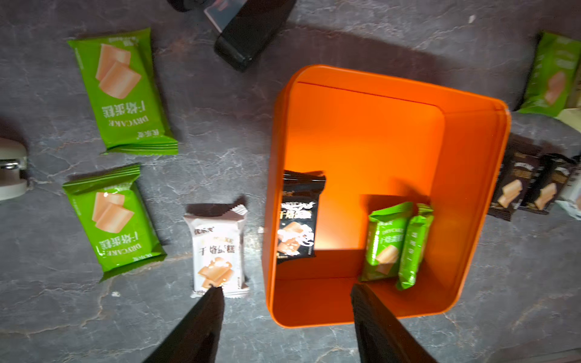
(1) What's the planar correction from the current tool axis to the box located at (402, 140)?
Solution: 118mm to the right, 27mm up
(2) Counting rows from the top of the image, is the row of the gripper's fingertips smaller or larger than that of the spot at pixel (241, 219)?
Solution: Larger
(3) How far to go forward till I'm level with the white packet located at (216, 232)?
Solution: 79mm
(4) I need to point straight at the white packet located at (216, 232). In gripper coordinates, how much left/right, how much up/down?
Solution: 63mm to the left, 32mm down
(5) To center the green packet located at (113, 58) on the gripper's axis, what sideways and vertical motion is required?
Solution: 120mm to the left, 95mm up
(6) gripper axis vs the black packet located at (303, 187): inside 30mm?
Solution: Yes
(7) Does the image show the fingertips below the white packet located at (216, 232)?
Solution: Yes
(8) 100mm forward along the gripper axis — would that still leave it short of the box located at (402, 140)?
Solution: Yes
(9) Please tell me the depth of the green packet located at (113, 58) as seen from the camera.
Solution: 140mm
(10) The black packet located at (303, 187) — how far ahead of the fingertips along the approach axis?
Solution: 103mm
